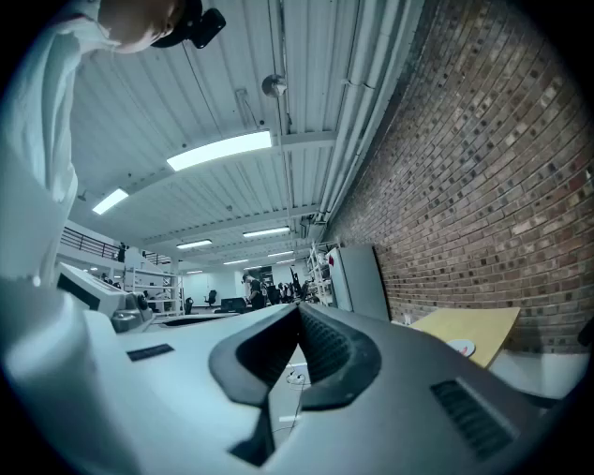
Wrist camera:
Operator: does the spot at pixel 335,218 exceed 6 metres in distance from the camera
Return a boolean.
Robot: False
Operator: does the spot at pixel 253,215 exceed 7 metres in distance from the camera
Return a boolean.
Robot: False
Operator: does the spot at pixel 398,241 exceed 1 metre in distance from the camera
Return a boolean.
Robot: True
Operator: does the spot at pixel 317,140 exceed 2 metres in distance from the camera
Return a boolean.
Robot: False
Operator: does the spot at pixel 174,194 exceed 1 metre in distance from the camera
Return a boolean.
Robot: True
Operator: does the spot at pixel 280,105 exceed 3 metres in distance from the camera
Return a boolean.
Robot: False
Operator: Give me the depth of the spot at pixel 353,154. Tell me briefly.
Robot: It's 1.54 metres away.
